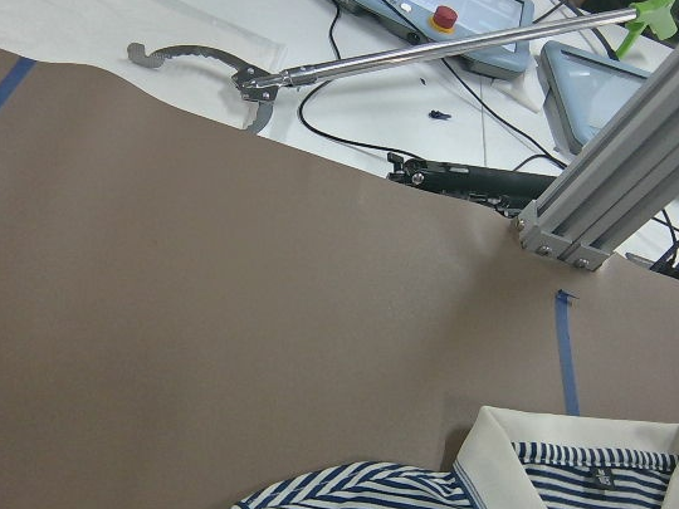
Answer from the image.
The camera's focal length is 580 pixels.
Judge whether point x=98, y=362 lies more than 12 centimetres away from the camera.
yes

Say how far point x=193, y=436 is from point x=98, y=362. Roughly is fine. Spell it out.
six centimetres

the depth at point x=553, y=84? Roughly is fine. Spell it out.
eighty centimetres

